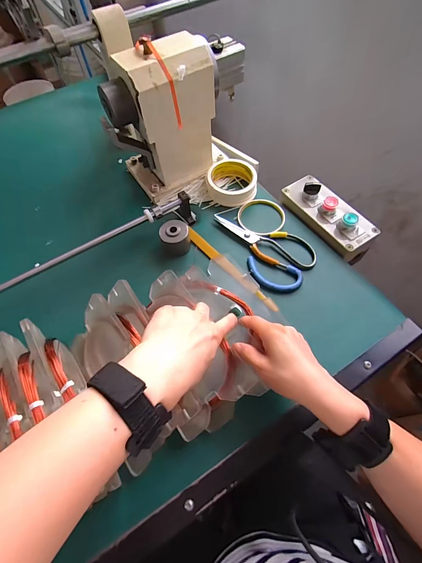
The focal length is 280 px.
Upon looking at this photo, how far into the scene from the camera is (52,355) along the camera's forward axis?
30.4cm

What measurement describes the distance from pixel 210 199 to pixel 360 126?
824 millimetres

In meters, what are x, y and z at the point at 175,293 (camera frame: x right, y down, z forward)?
(-0.051, 0.017, 0.410)

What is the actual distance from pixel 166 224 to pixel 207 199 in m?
0.119

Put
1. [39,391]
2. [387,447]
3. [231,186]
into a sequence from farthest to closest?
[231,186] > [39,391] > [387,447]

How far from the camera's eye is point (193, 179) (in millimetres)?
561

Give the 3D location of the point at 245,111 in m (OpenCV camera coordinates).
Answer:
(0.173, -0.856, 1.438)

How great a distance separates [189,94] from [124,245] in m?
0.269

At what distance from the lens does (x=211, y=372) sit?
346mm

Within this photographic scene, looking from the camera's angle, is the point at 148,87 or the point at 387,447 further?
the point at 148,87

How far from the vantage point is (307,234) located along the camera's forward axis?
49.8 cm

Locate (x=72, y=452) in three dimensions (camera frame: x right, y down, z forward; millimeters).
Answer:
(-82, 101, 169)

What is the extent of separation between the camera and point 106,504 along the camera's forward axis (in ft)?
1.063

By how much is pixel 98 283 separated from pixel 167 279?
0.183 meters

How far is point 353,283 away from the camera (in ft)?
1.457

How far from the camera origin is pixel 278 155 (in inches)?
56.98

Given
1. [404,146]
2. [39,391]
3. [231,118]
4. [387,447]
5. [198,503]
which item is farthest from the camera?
[231,118]

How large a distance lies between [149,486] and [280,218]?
45.2 centimetres

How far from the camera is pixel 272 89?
1.287m

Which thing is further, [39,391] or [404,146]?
[404,146]

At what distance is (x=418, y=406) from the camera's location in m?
1.017

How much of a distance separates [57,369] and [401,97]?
109.3cm

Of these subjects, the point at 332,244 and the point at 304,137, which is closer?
the point at 332,244
